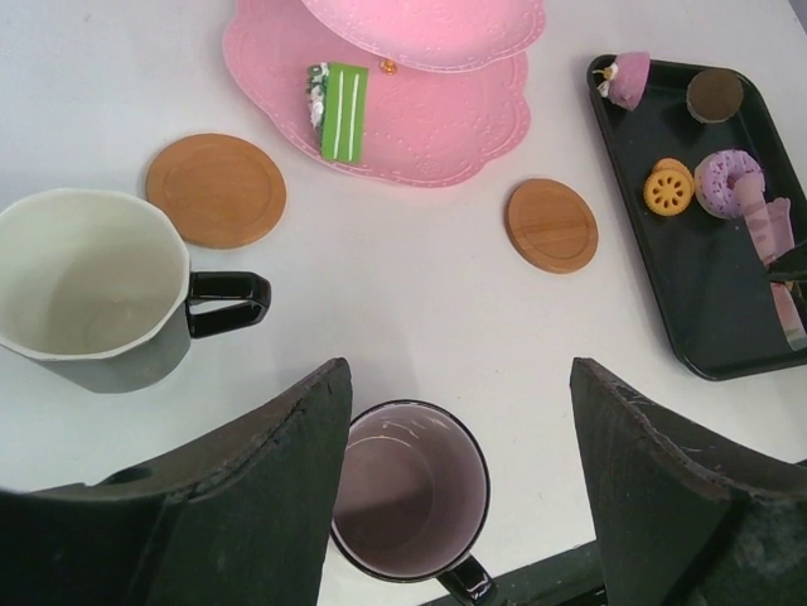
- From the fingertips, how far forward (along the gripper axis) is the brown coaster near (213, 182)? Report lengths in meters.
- 0.23 m
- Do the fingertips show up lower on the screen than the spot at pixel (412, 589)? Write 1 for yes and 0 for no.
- 0
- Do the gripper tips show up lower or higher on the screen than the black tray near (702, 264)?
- lower
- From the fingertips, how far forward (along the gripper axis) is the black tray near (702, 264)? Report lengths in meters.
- 0.28 m
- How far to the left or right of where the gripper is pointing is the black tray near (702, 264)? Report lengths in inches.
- right 9 in
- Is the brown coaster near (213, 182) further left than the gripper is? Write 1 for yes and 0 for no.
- 1
